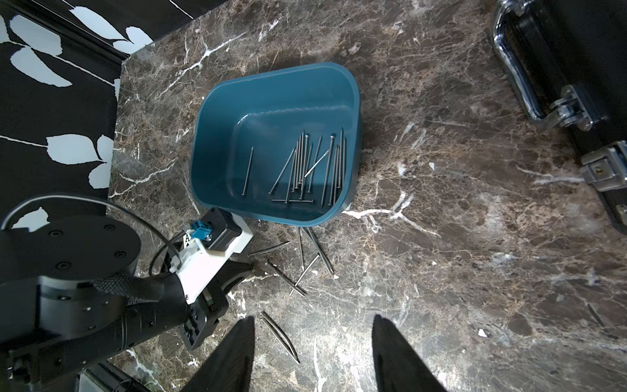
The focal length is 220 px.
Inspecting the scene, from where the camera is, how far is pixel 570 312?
18.1 cm

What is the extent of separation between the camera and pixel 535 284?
193mm

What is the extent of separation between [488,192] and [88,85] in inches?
34.79

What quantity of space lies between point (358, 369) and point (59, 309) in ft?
0.890

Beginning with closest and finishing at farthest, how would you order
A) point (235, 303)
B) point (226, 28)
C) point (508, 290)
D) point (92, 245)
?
point (92, 245), point (508, 290), point (235, 303), point (226, 28)

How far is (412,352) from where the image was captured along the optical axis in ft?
0.239

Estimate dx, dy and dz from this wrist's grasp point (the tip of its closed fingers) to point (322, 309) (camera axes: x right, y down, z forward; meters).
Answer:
(0.014, 0.077, 0.185)

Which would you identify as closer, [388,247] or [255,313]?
[388,247]

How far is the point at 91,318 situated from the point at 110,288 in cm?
2.9

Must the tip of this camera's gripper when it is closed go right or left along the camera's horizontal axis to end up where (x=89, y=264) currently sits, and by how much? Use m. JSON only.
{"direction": "left", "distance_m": 0.148}

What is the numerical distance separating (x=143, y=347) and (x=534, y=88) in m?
0.699

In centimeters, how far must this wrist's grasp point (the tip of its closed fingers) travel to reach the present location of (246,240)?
15.6

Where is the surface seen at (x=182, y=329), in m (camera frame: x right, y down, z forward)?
(-0.149, 0.138, 0.253)

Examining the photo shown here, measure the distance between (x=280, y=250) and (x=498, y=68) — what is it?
0.314 m

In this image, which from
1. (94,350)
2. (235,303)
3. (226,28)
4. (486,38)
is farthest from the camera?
(226,28)

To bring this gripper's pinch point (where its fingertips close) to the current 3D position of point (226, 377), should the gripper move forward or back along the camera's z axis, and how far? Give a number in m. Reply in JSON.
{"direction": "back", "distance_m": 0.030}

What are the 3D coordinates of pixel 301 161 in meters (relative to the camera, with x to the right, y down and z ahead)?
(-0.012, -0.051, 0.305)

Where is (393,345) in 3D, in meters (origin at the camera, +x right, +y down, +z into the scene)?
(0.028, 0.045, 0.074)

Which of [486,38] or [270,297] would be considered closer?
[486,38]

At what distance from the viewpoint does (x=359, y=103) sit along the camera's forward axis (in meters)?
0.213

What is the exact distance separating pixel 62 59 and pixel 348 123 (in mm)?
737

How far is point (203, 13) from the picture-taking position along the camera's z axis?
46.6 centimetres

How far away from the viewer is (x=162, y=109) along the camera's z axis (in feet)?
1.603

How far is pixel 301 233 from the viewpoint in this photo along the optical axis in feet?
0.995

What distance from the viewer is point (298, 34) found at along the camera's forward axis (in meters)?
0.335

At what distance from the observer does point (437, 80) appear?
243 millimetres

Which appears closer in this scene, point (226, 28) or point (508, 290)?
point (508, 290)
